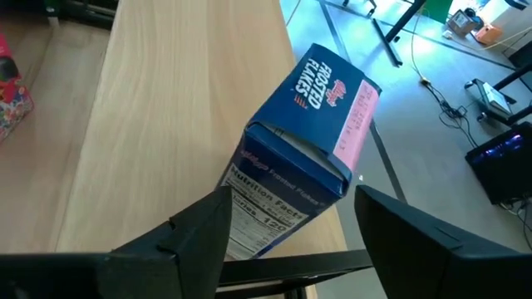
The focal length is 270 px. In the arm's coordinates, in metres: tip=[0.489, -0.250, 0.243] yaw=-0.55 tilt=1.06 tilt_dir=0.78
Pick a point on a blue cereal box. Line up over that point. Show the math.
Blue cereal box: pixel (288, 171)
Spot straight below the gripper: (297, 195)
Gap right in the picture: about -0.013 m
Gap up in the picture: about -0.003 m
Picture right, in the arm's axes = (cos(yaw), sin(yaw)) = (cos(-0.55), sin(-0.55)) = (0.853, -0.523)
Picture up, in the arm's axes = (-sin(yaw), cos(yaw)) = (0.523, 0.853)
Move = gap right * picture right + gap up * picture up = -0.013 * (0.853, -0.523) + (-0.003) * (0.523, 0.853) = (-0.013, 0.004) m
New position = tip + move = (0.489, -0.250) + (-0.013, 0.004) = (0.476, -0.246) m
Distance to move = sqrt((-0.013)^2 + 0.004^2) = 0.014 m
Lined up before moving (within 0.02 m)? 0.014 < 0.02, so yes
